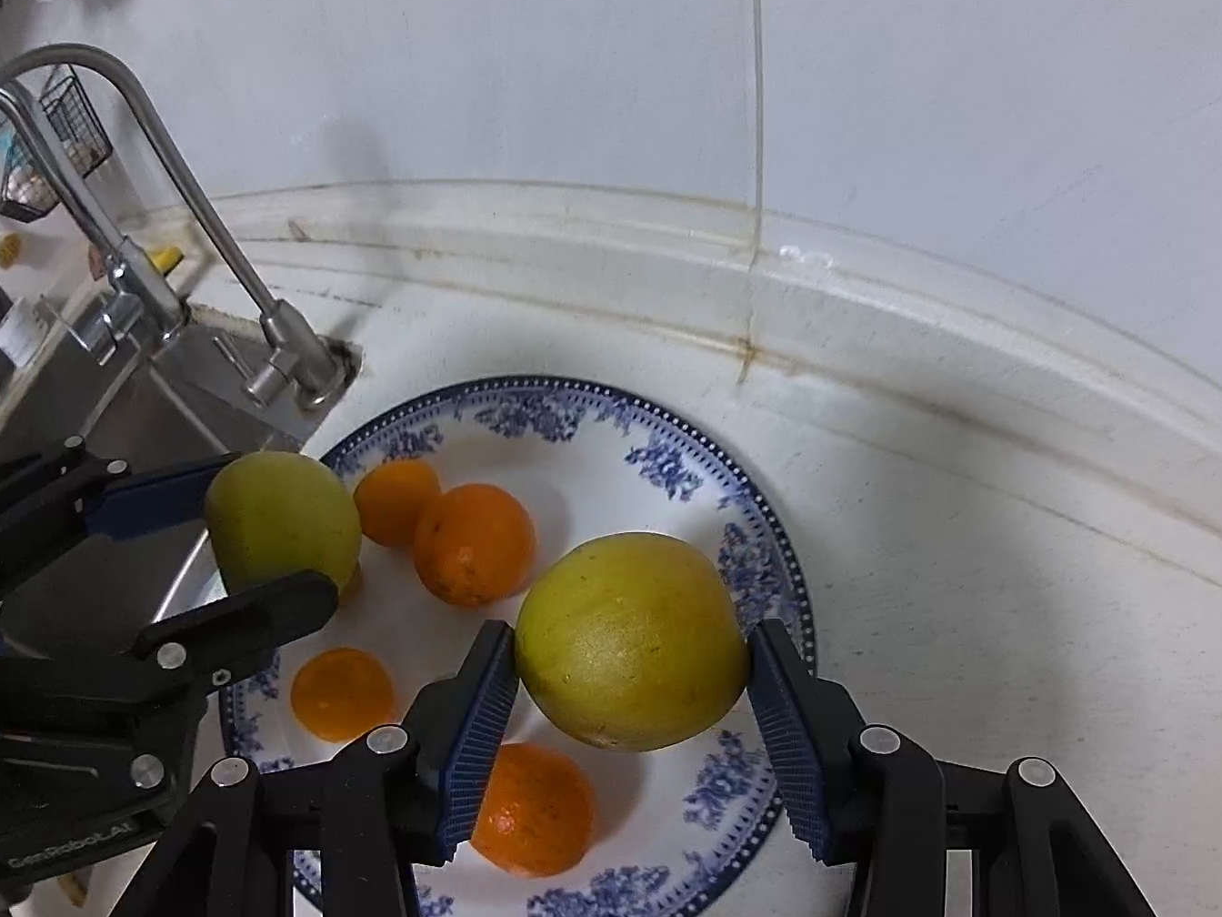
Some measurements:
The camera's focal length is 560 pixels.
> Does nudging the green fruit seen at 631,649 on its left side, as the camera sees it, move it farther or closer, relative to the metal tap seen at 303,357?
farther
> Is the metal tap's pixel x-coordinate less than half the image width?
yes
> Reading the photo row by row from the top, which of the metal tap or the green fruit seen at 631,649 would you reach first?
the metal tap
> If a photographer sorted just the green fruit seen at 631,649 and the metal tap into near and far layers, would the metal tap go in the foreground or the background?
the background
> Suppose a radar at the camera lens pinged once. Would the echo off the metal tap arrive before the echo off the green fruit seen at 631,649?
no
